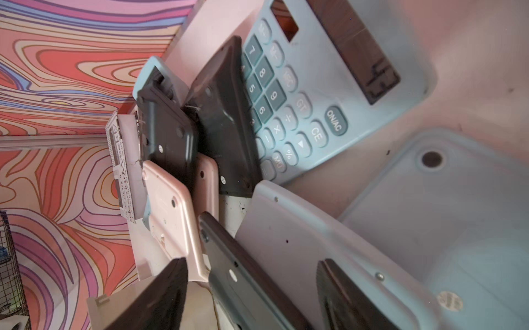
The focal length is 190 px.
Operator: sideways + vertical offset from gripper axis to the calculator @ (337,71)
I need it in cm. Tell me briefly.
Robot: 4.6 centimetres right and 8.5 centimetres up, roughly.
Operator: After going 10 centimetres forward, am I still short of the calculator @ (337,71)? Return a boolean.
Robot: false
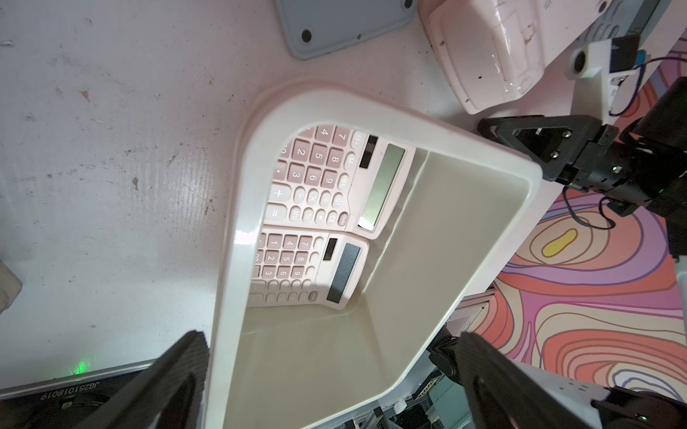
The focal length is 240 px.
Operator: sideways + vertical offset from gripper axis to the calculator @ (340,174)
I need it in cm. Tell me briefly.
Robot: 0.5 centimetres left and 0.6 centimetres up, roughly.
Operator: After going 30 centimetres forward, am I still short of the calculator @ (340,174)? Return a boolean.
Robot: false
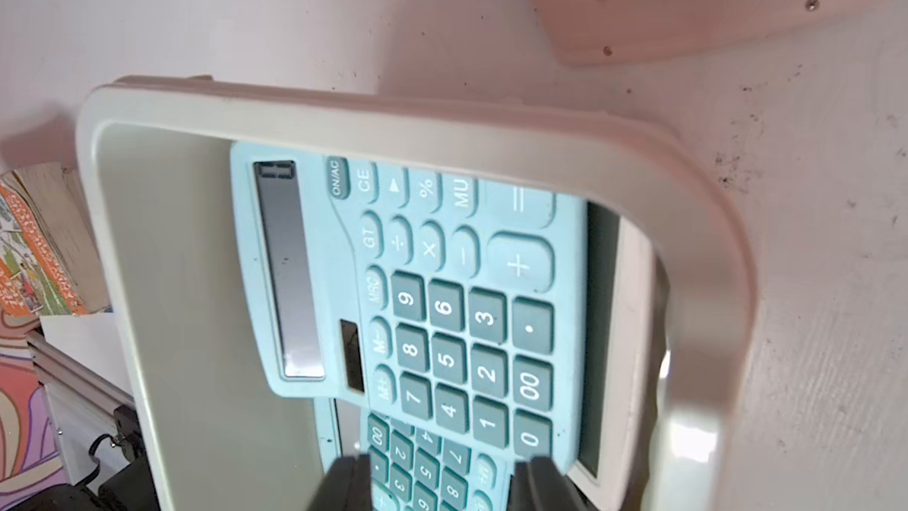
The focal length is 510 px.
Operator: After going 5.8 centimetres forward, am I still short of the blue calculator @ (412,274)? Return a boolean.
Robot: true
